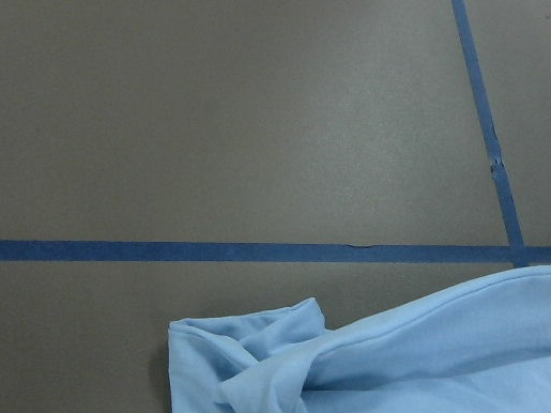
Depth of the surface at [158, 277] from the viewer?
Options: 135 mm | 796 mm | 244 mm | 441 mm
244 mm

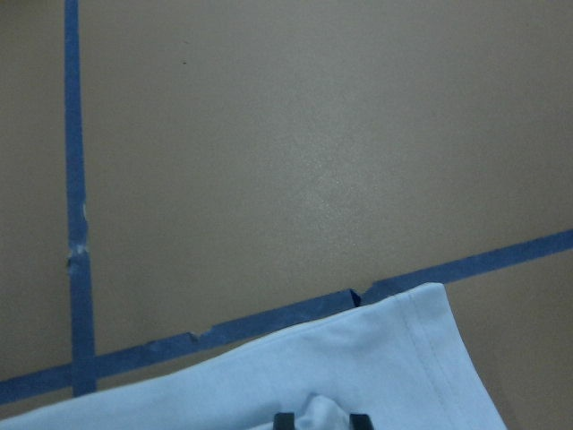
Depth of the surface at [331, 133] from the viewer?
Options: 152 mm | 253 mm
253 mm

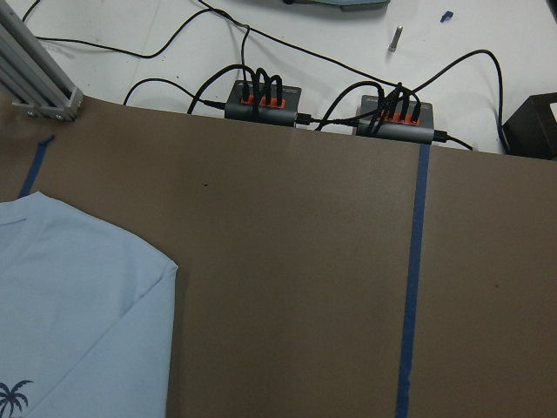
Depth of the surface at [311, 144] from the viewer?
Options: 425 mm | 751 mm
425 mm

